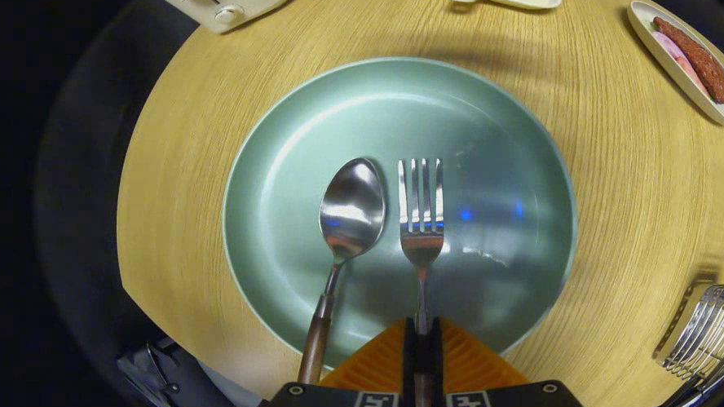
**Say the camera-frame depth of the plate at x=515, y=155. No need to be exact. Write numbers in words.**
thirteen centimetres

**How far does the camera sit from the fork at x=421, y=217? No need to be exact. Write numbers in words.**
fifteen centimetres

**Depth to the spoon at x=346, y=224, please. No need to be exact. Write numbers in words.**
sixteen centimetres

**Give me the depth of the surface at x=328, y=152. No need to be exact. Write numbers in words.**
seventeen centimetres

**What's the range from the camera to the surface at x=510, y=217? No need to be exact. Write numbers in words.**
fourteen centimetres

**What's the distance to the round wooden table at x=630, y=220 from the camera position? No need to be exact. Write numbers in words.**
eleven centimetres

